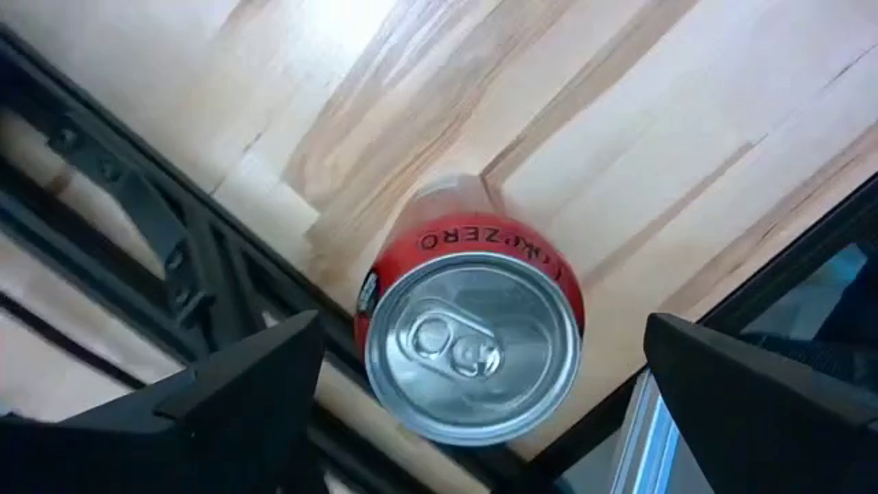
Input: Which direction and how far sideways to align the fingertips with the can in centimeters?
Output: left 0.3
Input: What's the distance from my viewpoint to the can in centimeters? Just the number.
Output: 11.2
